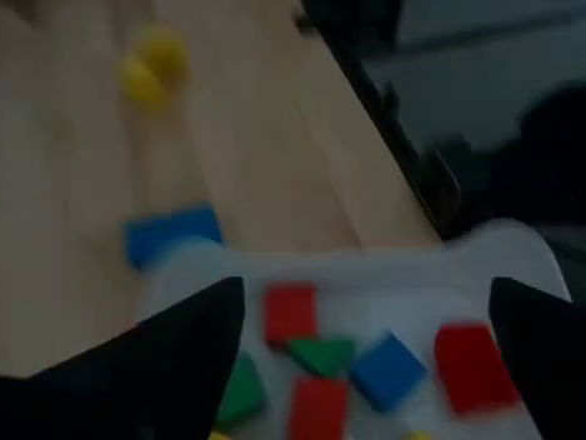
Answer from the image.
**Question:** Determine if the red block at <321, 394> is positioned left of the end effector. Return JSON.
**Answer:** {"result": true}

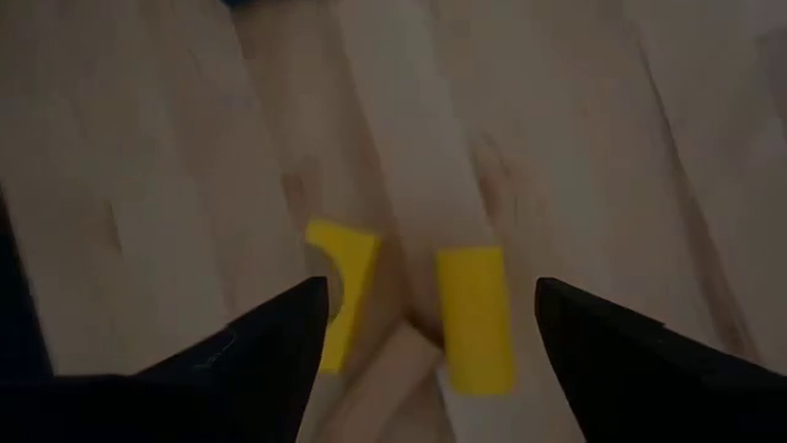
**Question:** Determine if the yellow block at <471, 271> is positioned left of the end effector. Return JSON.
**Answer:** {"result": false}

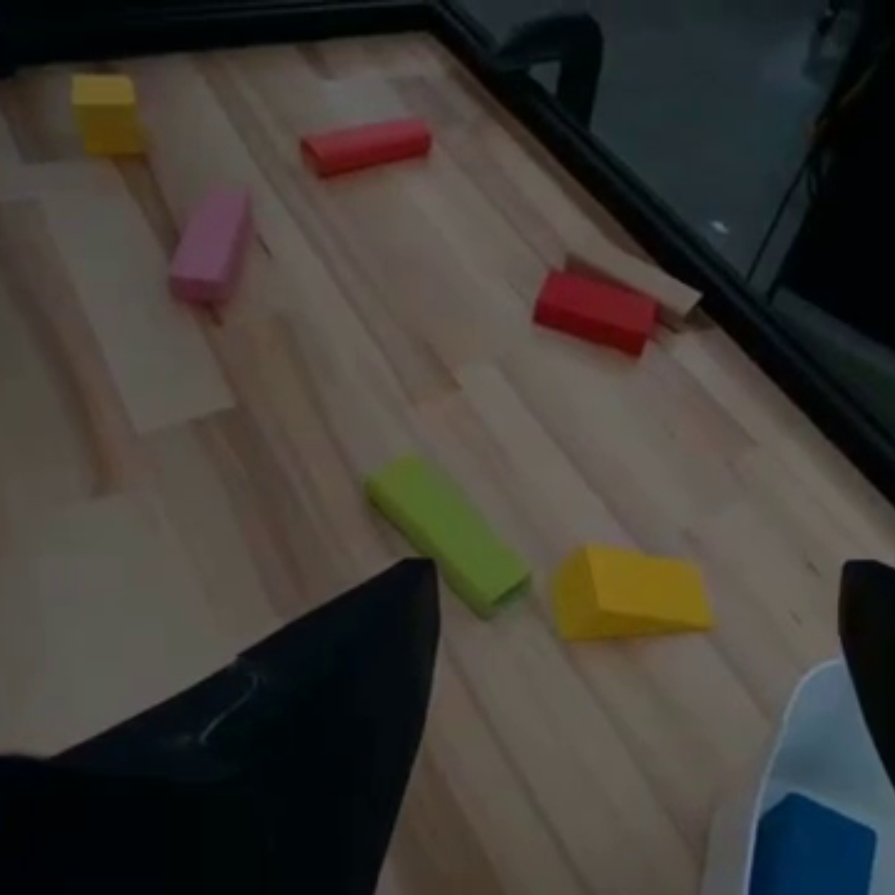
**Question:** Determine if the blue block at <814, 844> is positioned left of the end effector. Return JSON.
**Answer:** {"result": false}

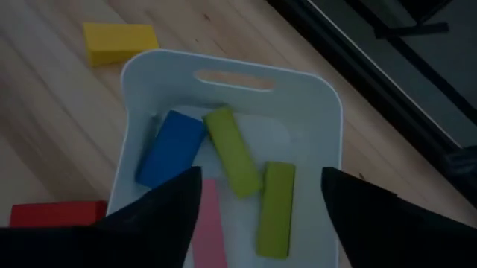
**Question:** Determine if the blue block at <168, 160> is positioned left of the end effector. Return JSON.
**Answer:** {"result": true}

